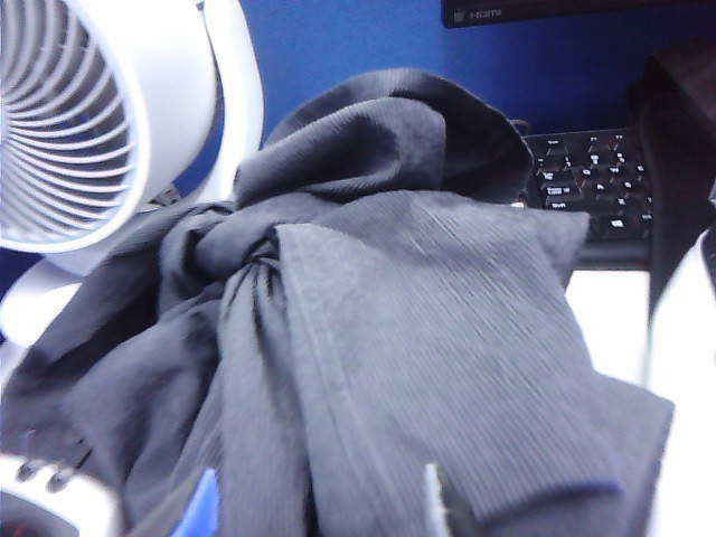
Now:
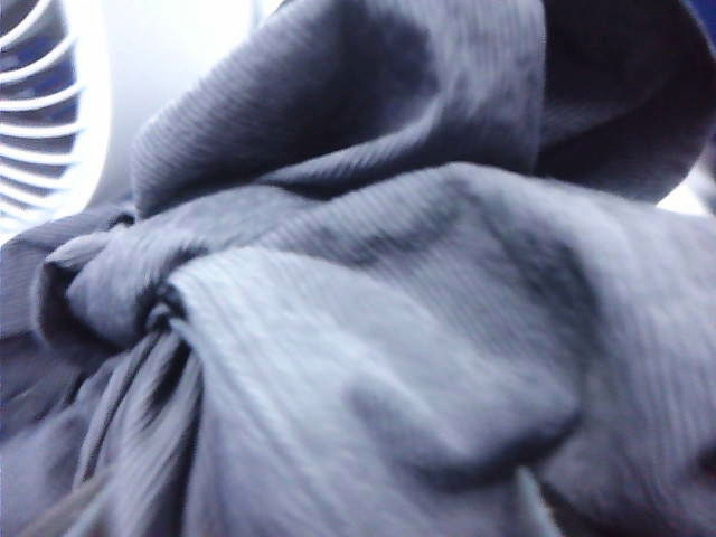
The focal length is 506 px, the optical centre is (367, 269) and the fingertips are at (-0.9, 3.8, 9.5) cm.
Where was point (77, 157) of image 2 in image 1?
[126, 186]
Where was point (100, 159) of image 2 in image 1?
[142, 186]
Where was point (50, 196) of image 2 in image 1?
[105, 211]
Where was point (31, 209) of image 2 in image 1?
[89, 221]
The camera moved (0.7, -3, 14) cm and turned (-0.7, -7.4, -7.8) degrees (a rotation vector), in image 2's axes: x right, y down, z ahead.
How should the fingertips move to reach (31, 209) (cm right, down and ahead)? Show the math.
Match in image 1: (89, 221)
Lens distortion: small
Corrected for the turn = (89, 221) rotated by (0.7, 7.4, 7.8) degrees = (177, 187)
Disparity in x = 177 - 31 = 146 px
Pixels from centre = 177 - 367 = -190 px
Depth = (focal length * move right - pixels from centre * move ahead) / disparity = (506 * 0.7 - (-190) * 14) / 146 = (354.2 - (-2660)) / 146 = 3014.2 / 146 = 20.6 cm
Right of the camera ~ -13.5 cm
Down from the camera ~ -2.4 cm
Offset = (right, down, depth) - fingertips = (-13.5, -2.4, 20.6) - (-0.9, 3.8, 9.5) = (-12.6, -6.2, 11.1) cm
Would closing now pinch that exact spot? no
